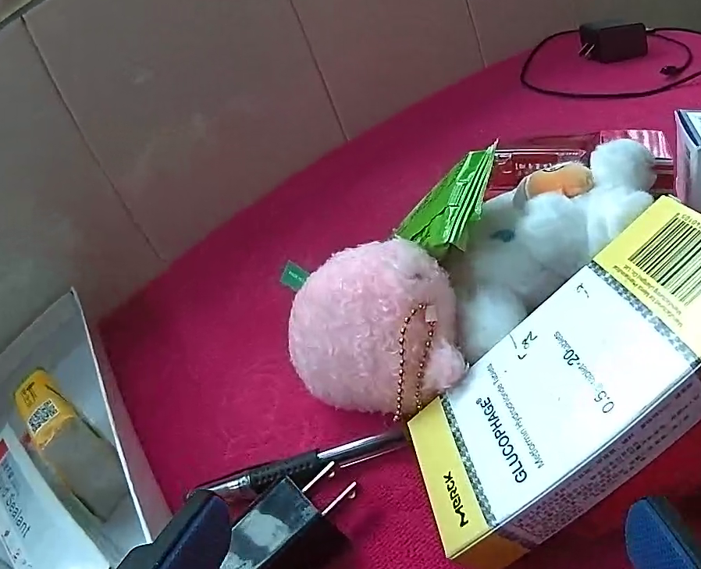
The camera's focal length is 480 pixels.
What's the 3D distance the pen seen at [308, 460] to the black plug seen at [285, 546] (cm)? 4.0
I want to know how far the green packet seen at [445, 203] is from the camera. Use cm. 17.4
I'm trying to figure out if the yellow-and-white medicine box seen at [597, 398] or the white plush seen at [558, 226] is closer to the camera. Which? yellow-and-white medicine box
